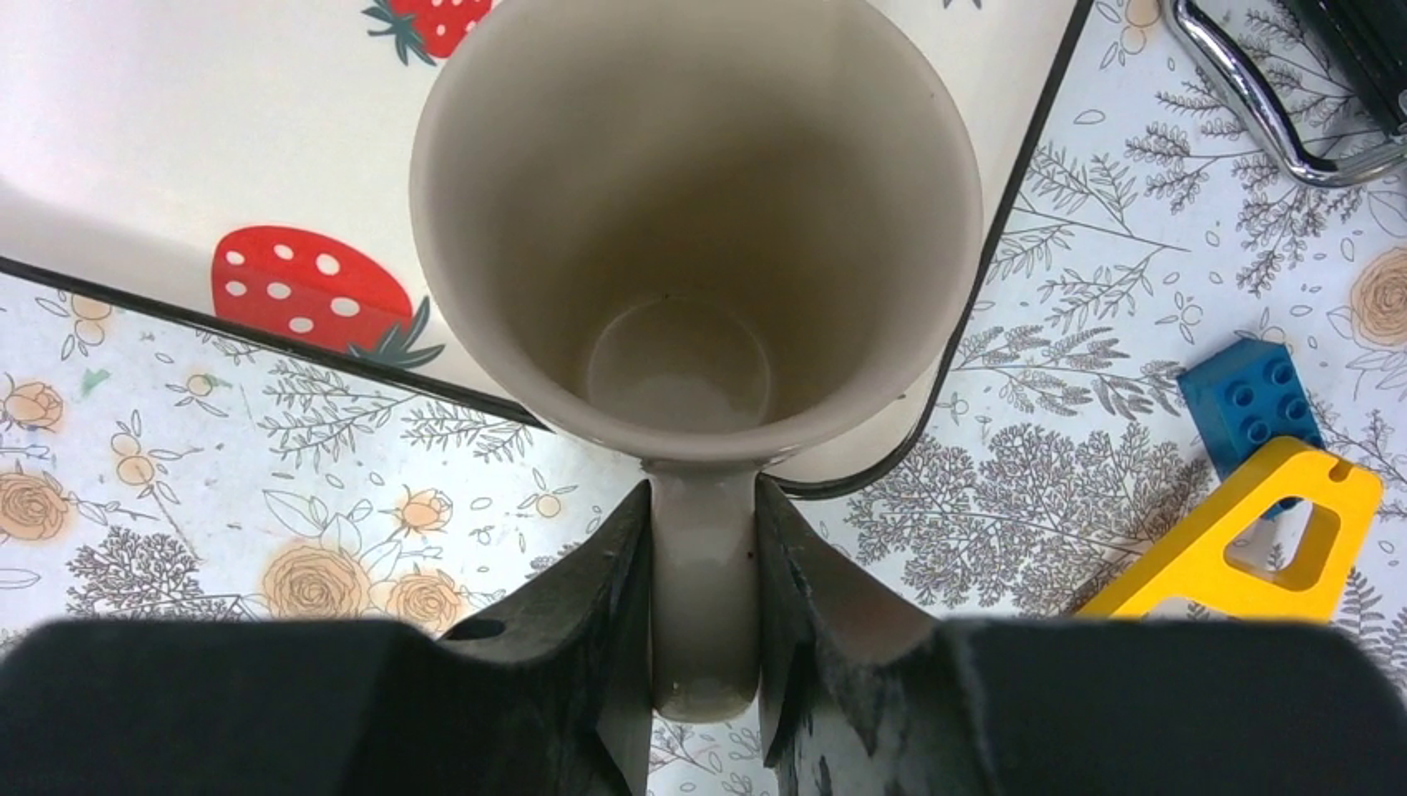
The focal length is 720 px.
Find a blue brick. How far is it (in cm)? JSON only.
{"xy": [1248, 402], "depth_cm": 26.5}
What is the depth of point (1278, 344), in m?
0.265
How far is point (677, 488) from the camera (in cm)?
12.1
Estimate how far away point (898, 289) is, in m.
0.120
